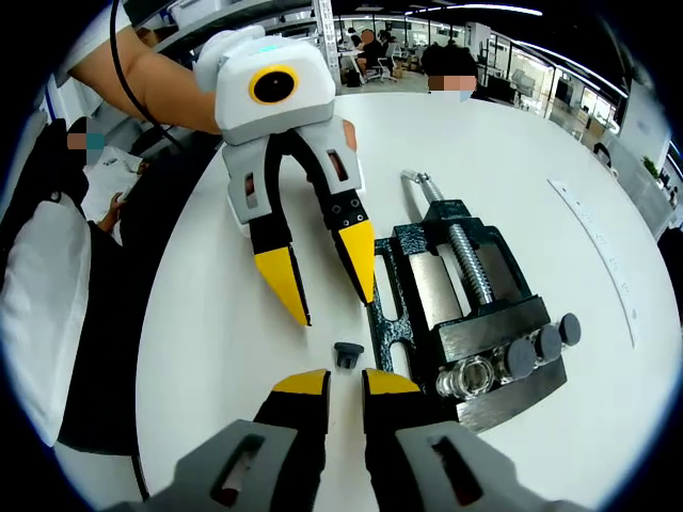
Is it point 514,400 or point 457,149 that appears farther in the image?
point 457,149

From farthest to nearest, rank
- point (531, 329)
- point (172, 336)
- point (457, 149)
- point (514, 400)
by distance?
point (457, 149) > point (172, 336) > point (531, 329) > point (514, 400)

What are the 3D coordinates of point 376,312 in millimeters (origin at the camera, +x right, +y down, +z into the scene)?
(21, 33, 152)

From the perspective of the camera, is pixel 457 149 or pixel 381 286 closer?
pixel 381 286

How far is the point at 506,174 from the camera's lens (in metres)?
0.24

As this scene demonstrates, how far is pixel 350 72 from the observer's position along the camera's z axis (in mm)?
2717

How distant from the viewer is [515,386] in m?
0.08

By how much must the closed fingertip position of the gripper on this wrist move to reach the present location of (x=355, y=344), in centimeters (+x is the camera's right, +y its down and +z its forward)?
(0.3, -0.8, 2.0)

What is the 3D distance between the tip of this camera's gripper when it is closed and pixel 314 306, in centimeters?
5.6

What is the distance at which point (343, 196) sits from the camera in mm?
135

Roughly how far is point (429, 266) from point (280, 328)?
0.12m

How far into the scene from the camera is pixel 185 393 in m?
0.13

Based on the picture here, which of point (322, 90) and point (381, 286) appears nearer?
point (322, 90)

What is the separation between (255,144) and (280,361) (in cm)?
15.1

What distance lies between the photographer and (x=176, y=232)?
9.31 inches

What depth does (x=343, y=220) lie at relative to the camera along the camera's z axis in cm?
13.3

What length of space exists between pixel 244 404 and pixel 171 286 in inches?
5.96

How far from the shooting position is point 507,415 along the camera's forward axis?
7.1cm

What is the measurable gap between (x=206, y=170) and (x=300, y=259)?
0.30 metres

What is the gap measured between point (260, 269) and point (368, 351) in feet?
0.28

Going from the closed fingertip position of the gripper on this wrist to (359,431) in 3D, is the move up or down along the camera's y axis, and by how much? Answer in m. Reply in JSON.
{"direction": "down", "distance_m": 0.042}

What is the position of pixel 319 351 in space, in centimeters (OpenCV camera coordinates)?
(-1.7, 6.0, 14.5)

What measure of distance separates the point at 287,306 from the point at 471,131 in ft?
1.39

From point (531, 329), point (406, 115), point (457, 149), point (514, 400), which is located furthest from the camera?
point (406, 115)

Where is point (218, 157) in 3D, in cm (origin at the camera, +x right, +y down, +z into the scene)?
(-24.1, -20.2, 34.5)

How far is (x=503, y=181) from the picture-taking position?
0.753 feet

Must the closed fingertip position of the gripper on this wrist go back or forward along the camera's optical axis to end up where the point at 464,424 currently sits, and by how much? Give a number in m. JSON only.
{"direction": "back", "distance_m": 0.051}
